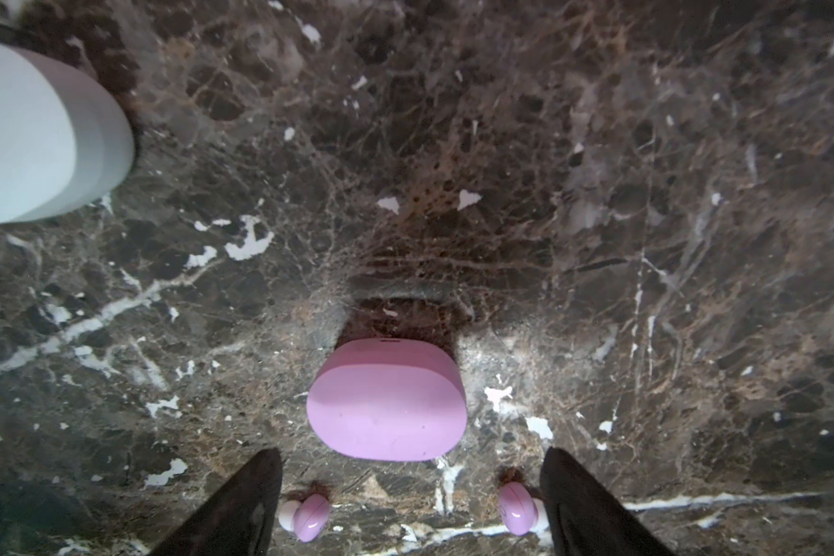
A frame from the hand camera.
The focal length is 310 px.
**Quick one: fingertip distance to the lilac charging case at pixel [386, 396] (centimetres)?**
2.2 cm

